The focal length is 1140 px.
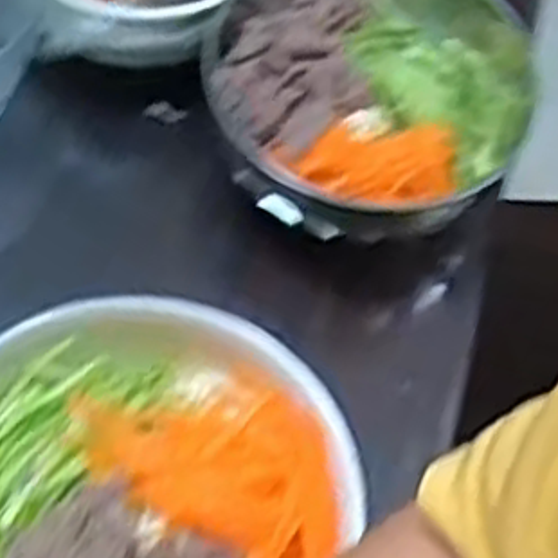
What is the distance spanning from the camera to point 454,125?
621 mm

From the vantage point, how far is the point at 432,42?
660 millimetres

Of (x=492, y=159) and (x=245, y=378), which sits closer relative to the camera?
(x=245, y=378)

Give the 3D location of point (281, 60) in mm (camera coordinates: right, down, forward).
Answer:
(1, -120, 623)

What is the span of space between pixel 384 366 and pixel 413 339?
0.027 meters

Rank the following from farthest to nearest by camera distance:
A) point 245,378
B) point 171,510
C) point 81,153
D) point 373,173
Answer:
point 81,153 > point 373,173 > point 245,378 > point 171,510

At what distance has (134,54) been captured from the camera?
0.645 m

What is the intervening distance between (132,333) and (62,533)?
94 mm

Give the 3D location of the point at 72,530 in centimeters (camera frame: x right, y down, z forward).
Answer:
(-8.6, 10.5, 46.8)

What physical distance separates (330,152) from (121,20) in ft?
0.471

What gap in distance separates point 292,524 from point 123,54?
0.981 feet

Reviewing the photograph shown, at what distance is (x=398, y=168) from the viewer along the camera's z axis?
1.937 ft

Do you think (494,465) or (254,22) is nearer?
(494,465)

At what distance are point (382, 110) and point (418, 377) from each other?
145mm

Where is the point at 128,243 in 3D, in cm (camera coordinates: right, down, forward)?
(-10.7, -2.5, 80.6)

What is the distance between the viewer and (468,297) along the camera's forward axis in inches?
25.65

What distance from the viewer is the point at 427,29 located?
0.663 meters

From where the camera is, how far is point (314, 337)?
2.037 feet

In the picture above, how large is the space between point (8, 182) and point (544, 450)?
20.71 inches

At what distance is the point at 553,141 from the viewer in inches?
66.60

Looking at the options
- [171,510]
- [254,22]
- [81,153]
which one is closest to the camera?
[171,510]

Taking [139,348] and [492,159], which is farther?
[492,159]

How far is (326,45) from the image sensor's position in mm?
626
